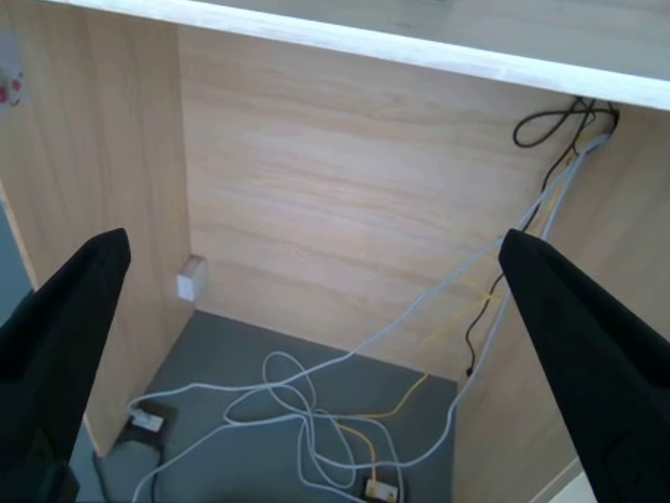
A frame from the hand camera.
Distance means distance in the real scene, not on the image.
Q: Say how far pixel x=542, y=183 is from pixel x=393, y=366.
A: The estimated distance from pixel x=393, y=366 to pixel x=542, y=183 is 0.587m.
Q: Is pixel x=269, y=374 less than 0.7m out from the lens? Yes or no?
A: no
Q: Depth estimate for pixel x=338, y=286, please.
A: The estimated depth of pixel x=338, y=286 from the camera is 1.165m.
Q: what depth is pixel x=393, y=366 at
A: The z-distance from the camera to pixel x=393, y=366 is 1.267m.
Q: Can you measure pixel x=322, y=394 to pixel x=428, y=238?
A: The Euclidean distance from pixel x=322, y=394 to pixel x=428, y=238 measures 0.463m.
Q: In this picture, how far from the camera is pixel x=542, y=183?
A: In this image, the depth of pixel x=542, y=183 is roughly 0.920m.
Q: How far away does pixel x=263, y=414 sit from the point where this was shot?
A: From the viewpoint of this photo, pixel x=263, y=414 is 1.139m away.
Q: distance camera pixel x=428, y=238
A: Pixel x=428, y=238 appears at a camera distance of 1.038m.
